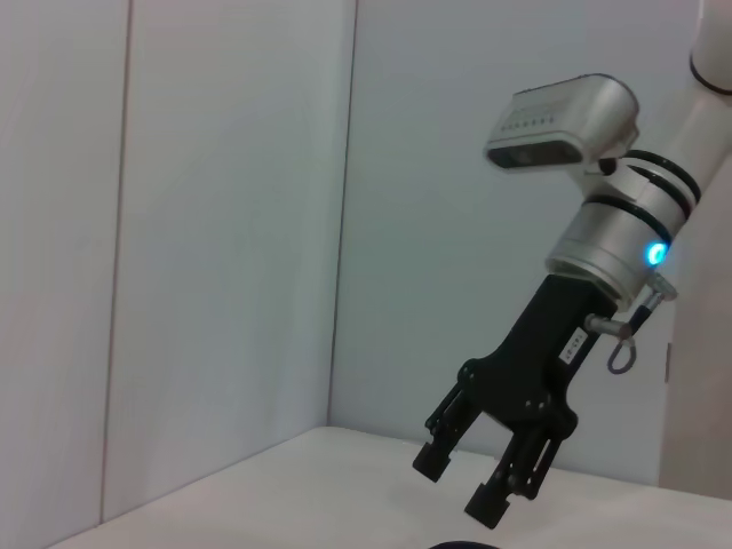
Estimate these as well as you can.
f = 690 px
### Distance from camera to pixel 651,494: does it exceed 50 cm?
Yes

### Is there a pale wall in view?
Yes

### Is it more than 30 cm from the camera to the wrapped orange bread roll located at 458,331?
Not visible

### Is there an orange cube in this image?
No

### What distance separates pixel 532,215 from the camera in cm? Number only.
78.2

